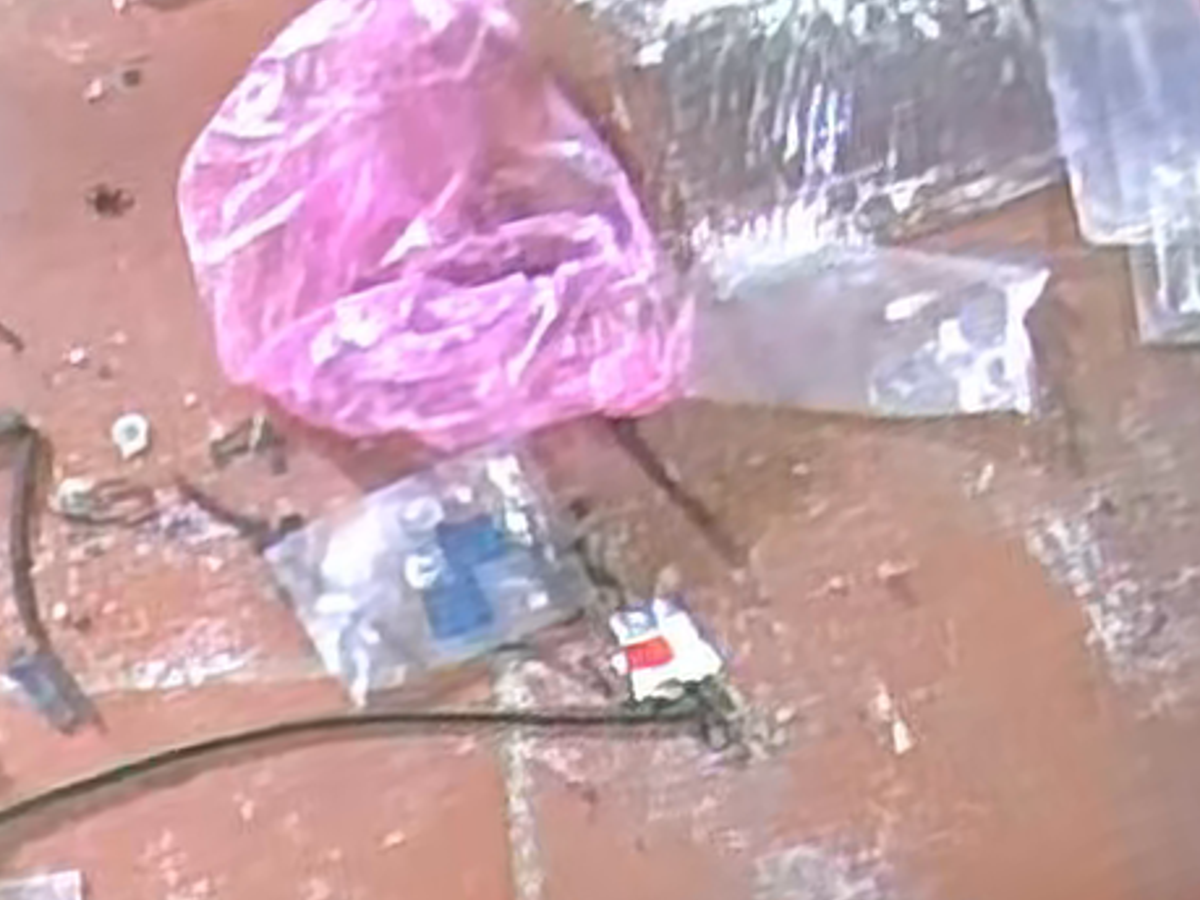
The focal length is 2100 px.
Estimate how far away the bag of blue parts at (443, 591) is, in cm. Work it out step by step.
Edges: (303, 629), (555, 518)
Real size ≈ 14.5 cm
Size in the image = sqrt((555 - 303)^2 + (629 - 518)^2) = 275 px
Distance from the camera = focal length * real size / size in the image = 2100 * 14.5 / 275 = 110.7 cm
